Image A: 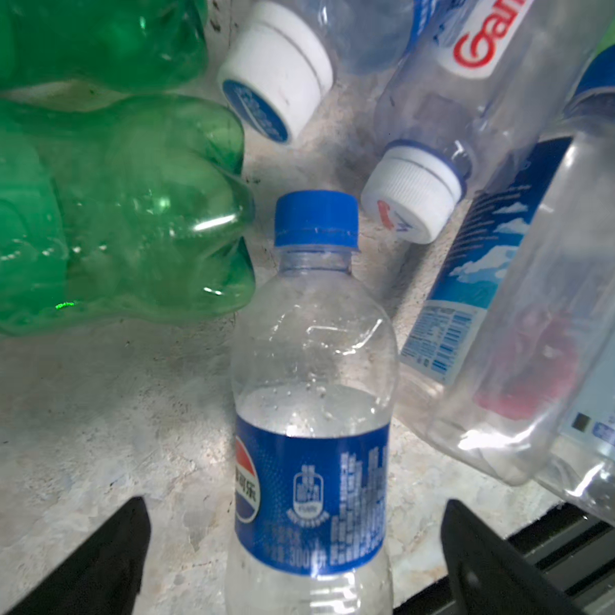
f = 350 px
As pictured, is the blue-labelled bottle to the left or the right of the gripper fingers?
Right.

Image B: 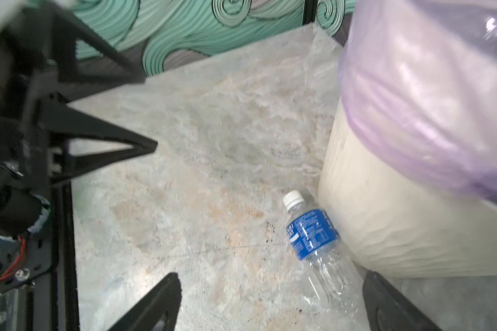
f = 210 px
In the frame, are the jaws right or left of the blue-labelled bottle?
Left.

